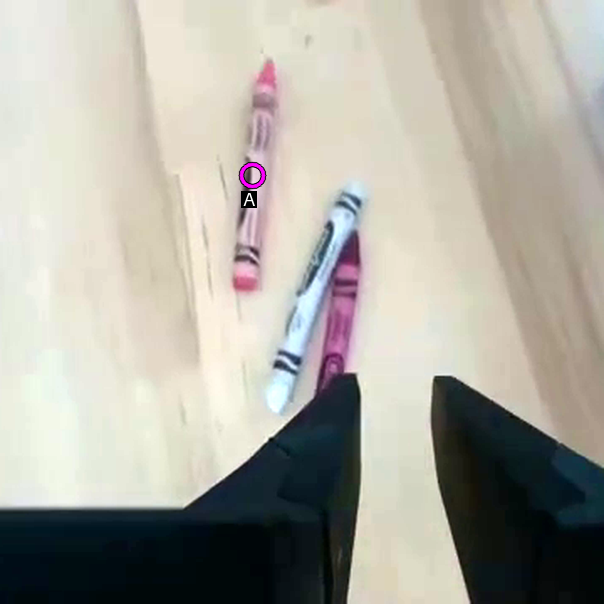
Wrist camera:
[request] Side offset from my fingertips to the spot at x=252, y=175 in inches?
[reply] 1.8 in to the left.
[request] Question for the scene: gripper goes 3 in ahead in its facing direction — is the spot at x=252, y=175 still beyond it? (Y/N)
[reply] Y.
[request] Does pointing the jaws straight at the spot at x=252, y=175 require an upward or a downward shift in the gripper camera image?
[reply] Up.
